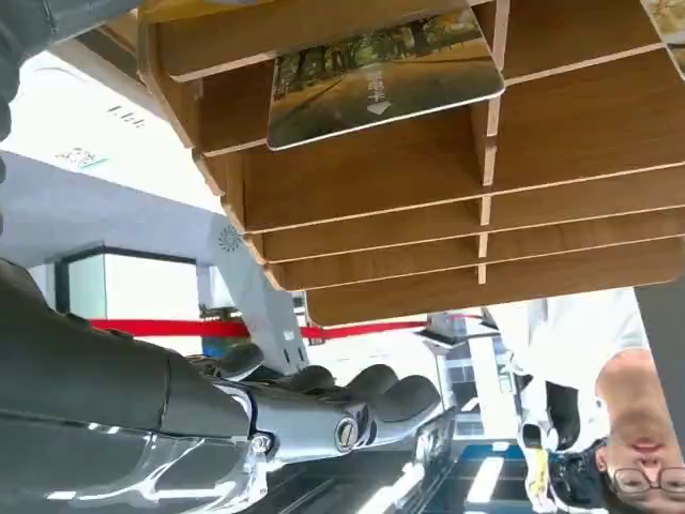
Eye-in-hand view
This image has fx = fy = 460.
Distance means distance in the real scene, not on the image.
est. distance the spot at (299, 213) to the spot at (339, 39) - 8.0 cm
the spot at (408, 94) depth - 10.5 cm
lens-to-spot at (30, 129) distance - 21.6 cm
the spot at (30, 129) to the spot at (577, 453) dist - 219.5 cm
the spot at (299, 213) depth (from camera) - 19.2 cm
